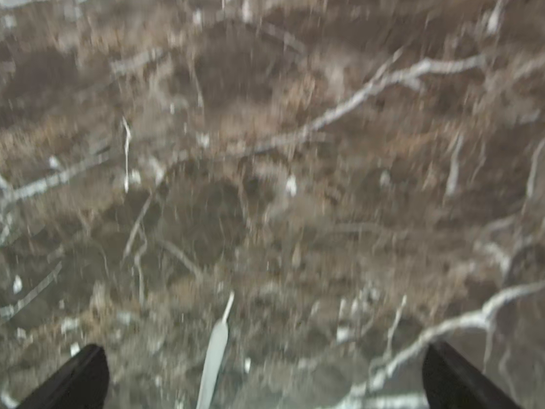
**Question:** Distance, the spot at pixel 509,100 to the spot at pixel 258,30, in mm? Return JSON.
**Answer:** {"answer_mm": 201}

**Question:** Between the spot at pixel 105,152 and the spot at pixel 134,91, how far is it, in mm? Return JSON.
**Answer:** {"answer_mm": 53}

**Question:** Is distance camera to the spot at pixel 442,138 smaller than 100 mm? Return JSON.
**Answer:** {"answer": false}

